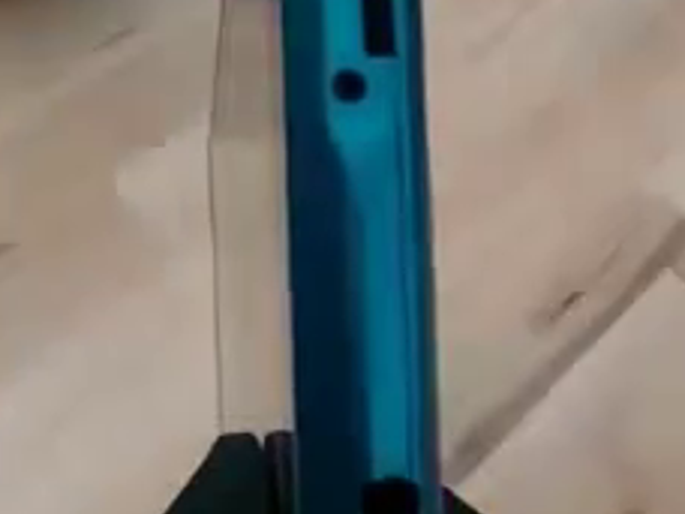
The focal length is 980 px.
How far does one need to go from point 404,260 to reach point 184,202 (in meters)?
0.33

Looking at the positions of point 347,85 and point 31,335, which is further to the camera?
point 31,335

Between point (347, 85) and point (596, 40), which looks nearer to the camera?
point (347, 85)

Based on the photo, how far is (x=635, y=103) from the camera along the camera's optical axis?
0.48 metres

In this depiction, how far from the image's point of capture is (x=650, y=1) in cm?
52.8

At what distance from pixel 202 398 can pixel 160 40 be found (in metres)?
0.17

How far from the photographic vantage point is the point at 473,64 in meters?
0.47

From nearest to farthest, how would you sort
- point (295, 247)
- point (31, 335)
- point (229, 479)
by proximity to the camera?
1. point (295, 247)
2. point (229, 479)
3. point (31, 335)

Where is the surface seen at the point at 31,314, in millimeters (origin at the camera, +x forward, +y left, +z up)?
(348, 115, -21)

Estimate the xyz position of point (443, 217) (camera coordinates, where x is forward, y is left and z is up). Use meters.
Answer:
(0.418, -0.041, 0.016)

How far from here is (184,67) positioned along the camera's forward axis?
0.43 metres

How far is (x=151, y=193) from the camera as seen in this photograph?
1.278ft

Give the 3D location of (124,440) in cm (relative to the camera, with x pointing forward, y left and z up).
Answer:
(33.2, 7.7, -6.4)

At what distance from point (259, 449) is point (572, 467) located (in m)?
0.29

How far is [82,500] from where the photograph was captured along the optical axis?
0.32 metres

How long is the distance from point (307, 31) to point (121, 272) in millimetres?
309

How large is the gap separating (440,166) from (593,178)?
7.1 cm

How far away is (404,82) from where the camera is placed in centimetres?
6.9

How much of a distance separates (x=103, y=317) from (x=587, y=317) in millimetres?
195

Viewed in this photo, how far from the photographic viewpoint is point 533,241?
1.388 ft

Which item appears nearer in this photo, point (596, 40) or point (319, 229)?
point (319, 229)

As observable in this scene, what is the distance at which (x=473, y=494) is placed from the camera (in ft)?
1.16

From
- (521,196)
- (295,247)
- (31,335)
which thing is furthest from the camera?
(521,196)
